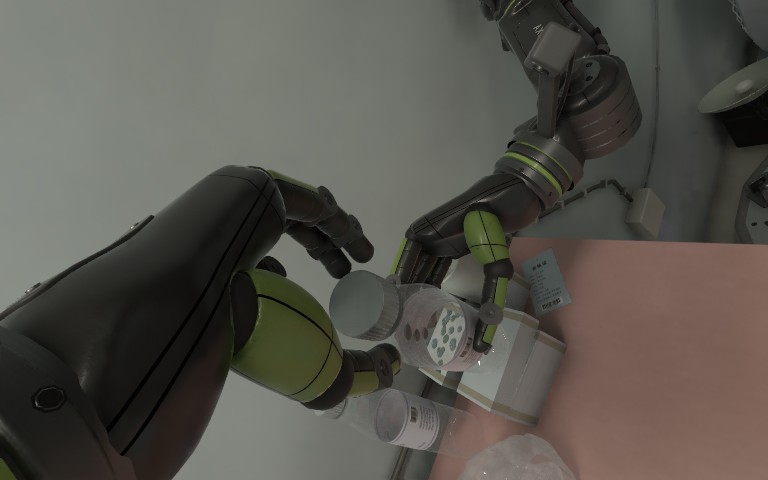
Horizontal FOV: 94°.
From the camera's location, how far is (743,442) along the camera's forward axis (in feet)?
0.95

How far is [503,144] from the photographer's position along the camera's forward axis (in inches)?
23.45

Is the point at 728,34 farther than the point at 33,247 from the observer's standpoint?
Yes

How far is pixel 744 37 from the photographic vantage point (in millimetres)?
1123

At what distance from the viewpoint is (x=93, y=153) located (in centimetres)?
32.7

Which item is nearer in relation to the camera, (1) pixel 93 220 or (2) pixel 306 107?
(1) pixel 93 220

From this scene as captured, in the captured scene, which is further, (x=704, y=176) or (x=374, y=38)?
(x=704, y=176)

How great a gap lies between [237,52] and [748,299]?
21.74 inches

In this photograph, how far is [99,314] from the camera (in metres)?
0.07

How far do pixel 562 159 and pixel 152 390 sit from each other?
11.34 inches

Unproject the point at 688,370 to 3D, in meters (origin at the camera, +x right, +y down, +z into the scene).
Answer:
(0.284, 0.122, 0.335)

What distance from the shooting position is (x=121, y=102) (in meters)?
0.34

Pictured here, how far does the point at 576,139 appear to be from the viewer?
0.955ft

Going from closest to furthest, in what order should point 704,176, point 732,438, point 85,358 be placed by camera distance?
point 85,358 < point 732,438 < point 704,176

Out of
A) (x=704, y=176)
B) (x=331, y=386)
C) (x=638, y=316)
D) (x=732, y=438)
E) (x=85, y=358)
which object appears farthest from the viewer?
(x=704, y=176)

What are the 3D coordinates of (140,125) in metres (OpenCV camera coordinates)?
(-0.234, -0.110, 0.344)

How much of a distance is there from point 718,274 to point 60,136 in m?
0.62

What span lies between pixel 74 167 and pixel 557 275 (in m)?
0.55

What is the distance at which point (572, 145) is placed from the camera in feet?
0.94

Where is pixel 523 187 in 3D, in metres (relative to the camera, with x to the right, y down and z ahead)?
(0.109, -0.041, 0.281)

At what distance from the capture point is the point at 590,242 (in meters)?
0.47

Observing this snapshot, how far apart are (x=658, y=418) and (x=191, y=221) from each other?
42.8 cm

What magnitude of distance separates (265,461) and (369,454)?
0.14 m
